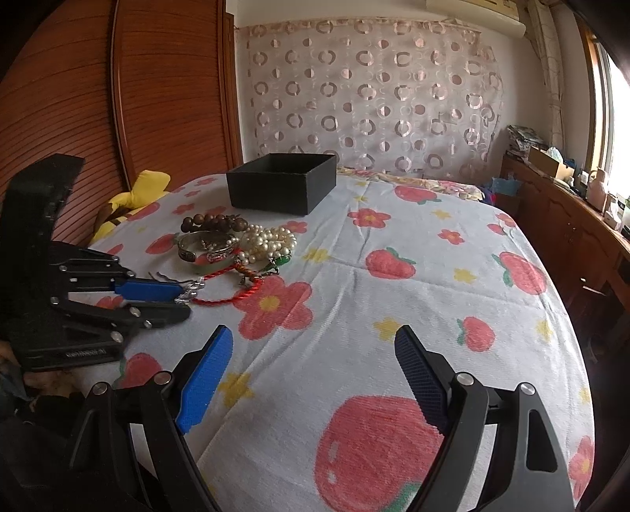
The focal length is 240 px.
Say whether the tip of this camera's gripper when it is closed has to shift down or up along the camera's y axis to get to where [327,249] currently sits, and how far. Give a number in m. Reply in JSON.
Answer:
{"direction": "up", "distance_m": 0.054}

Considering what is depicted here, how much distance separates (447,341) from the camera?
0.15 meters

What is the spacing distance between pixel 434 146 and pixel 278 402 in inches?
85.72

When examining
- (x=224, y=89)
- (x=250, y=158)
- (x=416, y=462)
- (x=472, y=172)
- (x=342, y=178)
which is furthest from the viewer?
(x=250, y=158)

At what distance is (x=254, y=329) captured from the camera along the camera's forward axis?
0.17 metres

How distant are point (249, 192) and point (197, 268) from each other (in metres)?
0.14

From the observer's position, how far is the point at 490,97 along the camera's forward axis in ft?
4.01

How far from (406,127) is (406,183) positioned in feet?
2.92

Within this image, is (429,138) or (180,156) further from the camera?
(429,138)

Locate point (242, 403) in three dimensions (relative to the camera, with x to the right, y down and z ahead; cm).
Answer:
(-4.2, 8.2, 12.3)

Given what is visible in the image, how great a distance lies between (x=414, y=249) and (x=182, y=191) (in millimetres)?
469

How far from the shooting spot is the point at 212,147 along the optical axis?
1.14m

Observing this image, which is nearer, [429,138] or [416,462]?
[416,462]

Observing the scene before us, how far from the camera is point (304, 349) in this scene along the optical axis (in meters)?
0.15

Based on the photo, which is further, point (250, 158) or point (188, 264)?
point (250, 158)

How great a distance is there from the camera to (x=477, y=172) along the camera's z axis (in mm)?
1647

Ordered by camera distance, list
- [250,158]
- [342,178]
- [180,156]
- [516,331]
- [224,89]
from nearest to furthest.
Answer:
[516,331]
[342,178]
[180,156]
[224,89]
[250,158]

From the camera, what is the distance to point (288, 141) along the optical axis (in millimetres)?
2059

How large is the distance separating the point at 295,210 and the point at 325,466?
0.919ft

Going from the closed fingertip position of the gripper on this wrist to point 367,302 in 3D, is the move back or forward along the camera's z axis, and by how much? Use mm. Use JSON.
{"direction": "forward", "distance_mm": 58}

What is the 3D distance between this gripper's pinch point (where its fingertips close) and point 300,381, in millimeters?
36

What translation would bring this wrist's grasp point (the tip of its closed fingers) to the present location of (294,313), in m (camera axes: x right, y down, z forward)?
(-0.016, -0.001, 0.052)

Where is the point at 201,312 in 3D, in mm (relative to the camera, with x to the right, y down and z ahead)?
(-92, 38, 182)

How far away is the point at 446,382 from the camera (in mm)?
67

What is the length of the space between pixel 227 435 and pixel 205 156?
132.5cm

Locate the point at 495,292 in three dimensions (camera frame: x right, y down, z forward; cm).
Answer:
(17.4, 2.6, 18.4)

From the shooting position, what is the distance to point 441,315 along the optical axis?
17.1 centimetres
